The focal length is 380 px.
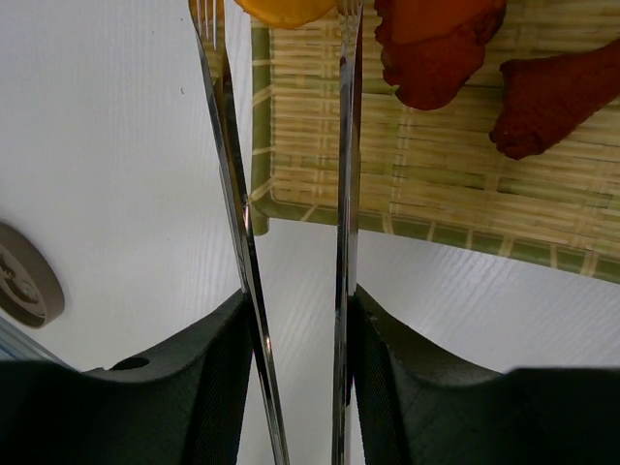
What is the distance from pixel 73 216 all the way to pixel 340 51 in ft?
0.843

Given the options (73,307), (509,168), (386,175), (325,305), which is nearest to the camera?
(509,168)

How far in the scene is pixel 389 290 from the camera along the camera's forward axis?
0.203 meters

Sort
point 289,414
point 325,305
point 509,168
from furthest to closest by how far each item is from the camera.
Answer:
point 289,414 > point 325,305 > point 509,168

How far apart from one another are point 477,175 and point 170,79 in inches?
6.33

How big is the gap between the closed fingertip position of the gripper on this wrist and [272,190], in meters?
0.054

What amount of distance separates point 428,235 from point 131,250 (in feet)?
0.734

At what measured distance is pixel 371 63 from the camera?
0.493 ft

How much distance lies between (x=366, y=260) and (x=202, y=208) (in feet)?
0.348

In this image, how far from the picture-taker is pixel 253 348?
13.4cm

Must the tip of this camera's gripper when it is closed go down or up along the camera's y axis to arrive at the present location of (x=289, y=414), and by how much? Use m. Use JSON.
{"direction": "down", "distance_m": 0.121}

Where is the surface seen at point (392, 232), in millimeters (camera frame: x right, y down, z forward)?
(38, -2, 174)

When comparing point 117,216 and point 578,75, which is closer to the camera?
point 578,75

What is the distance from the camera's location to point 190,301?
28.6cm

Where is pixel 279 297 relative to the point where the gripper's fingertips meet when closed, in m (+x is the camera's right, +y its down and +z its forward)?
(-0.016, 0.019, 0.094)

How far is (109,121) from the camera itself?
0.234 metres

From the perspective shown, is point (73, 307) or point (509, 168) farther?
point (73, 307)

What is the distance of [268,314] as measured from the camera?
254 millimetres

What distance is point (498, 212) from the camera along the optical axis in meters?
0.155

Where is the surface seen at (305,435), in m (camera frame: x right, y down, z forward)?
(-0.003, 0.161, 0.304)

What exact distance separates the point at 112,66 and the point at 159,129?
0.138 ft

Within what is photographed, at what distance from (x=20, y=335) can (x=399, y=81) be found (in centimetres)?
55.6

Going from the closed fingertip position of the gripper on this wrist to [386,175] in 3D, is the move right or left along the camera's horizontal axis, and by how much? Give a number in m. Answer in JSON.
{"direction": "right", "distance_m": 0.037}

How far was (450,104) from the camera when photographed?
146 millimetres

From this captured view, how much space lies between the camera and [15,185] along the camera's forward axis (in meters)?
0.315

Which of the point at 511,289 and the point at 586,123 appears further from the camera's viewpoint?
the point at 511,289

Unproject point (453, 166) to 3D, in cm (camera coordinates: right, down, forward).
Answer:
(5.9, -2.9, 15.5)
